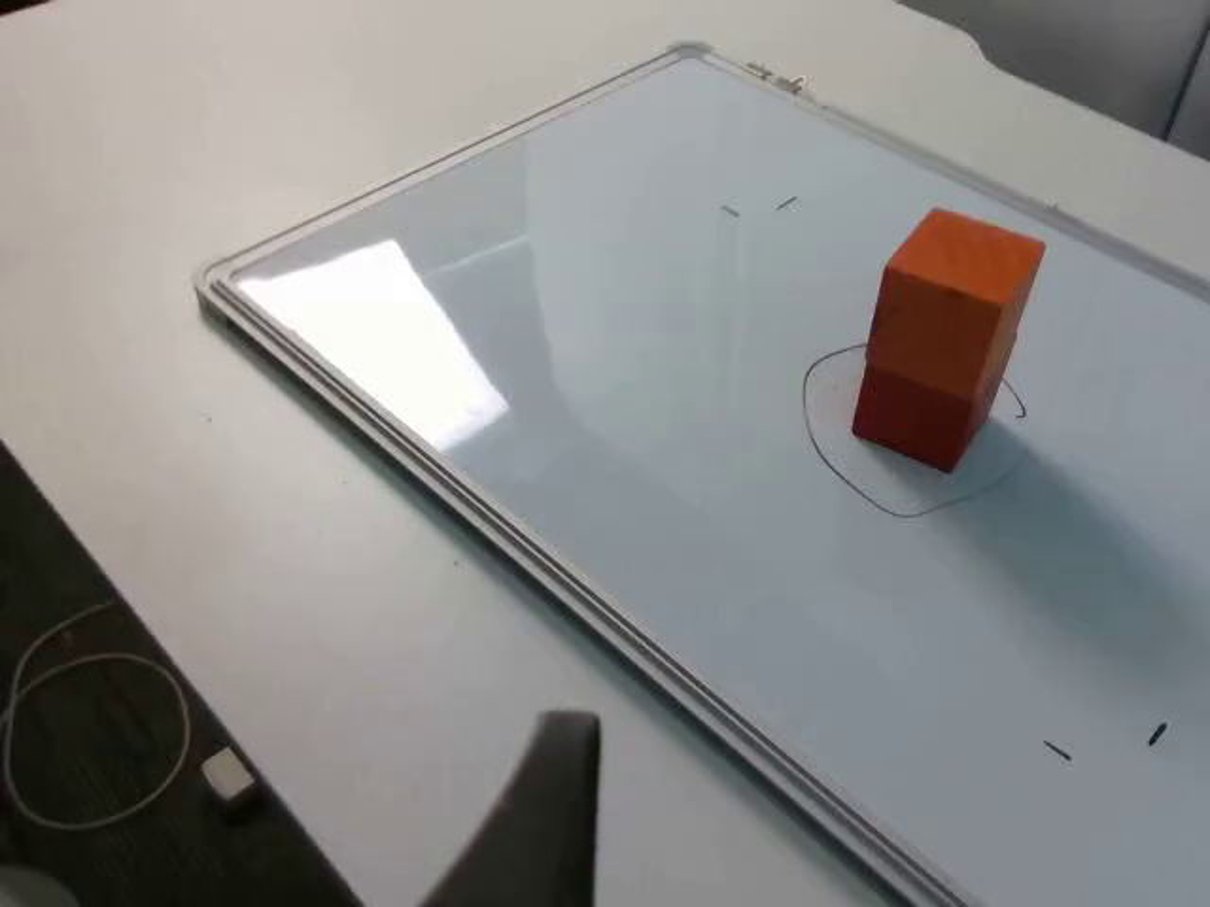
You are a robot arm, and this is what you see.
the orange cube at pixel <959, 274> len (cm) = 10.7
depth to the orange cube at pixel <959, 274> (cm) = 46.3
